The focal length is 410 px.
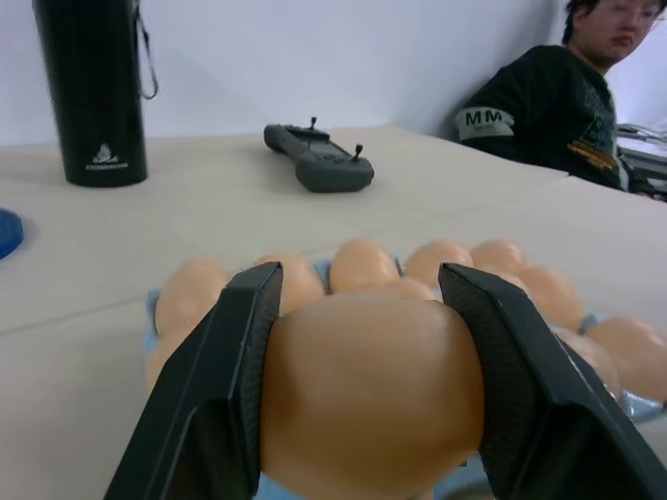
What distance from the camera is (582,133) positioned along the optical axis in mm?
882

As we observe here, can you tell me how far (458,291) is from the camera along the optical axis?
90 mm

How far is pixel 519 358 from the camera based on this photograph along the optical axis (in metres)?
0.063

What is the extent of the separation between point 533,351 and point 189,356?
0.055m

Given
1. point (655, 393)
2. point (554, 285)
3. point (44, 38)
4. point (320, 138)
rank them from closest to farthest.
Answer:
point (655, 393) < point (554, 285) < point (44, 38) < point (320, 138)

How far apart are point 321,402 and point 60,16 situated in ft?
1.334

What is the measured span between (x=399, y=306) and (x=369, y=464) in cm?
3.1

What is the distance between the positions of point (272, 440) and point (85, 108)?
0.399 metres

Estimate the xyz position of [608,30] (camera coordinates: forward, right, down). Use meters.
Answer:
(0.906, 0.635, -0.503)

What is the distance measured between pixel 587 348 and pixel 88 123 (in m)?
0.422

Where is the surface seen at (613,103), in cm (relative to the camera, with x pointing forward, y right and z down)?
(92.3, 65.8, -34.2)

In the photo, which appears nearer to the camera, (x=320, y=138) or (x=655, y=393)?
(x=655, y=393)

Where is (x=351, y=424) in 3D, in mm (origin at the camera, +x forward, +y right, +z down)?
(68, 4, 29)

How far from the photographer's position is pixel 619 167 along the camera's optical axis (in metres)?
0.895

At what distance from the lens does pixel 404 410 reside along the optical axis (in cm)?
6.8

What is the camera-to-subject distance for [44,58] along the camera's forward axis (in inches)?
13.85

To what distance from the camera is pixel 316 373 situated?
7.2cm

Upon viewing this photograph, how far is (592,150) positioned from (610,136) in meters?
0.063

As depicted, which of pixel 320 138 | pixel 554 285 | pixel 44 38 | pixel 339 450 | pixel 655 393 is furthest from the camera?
pixel 320 138

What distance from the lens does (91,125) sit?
1.231 ft

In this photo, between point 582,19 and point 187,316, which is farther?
point 582,19

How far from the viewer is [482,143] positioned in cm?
94.4
